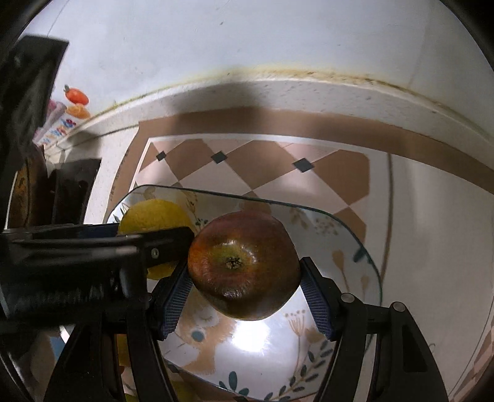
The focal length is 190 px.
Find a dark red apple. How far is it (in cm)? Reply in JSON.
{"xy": [243, 267], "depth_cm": 8.5}
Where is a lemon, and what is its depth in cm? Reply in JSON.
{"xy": [154, 216], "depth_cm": 12.1}
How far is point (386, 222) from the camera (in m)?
0.122
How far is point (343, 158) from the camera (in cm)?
14.4
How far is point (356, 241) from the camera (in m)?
0.103
